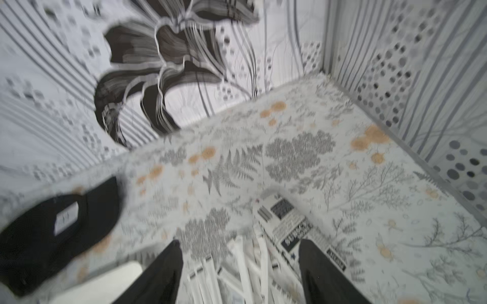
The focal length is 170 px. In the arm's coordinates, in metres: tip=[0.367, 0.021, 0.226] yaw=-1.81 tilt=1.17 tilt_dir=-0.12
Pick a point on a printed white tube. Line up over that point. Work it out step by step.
Printed white tube: at (287, 224)
Spot straight below the gripper: (281, 282)
Gap right in the image ~ 0.022 m
Gap up in the image ~ 0.066 m
Image right, in the arm's axes = (cos(yaw), sin(yaw)) = (cos(-1.81), sin(-1.81)) = (-0.237, -0.972)
Image up, in the arm's axes = (-sin(yaw), cos(yaw)) = (0.972, -0.237)
Move = gap right * image right + gap up * image up = 0.022 * (-0.237, -0.972) + 0.066 * (0.972, -0.237) = (0.059, -0.037) m
Goal = tip + move = (0.367, 0.021) + (0.059, -0.037) = (0.426, -0.016) m
Length of the move = sqrt(0.059**2 + (-0.037)**2) = 0.070 m
Lined up already (within 0.02 m)? 0.070 >= 0.02, so no
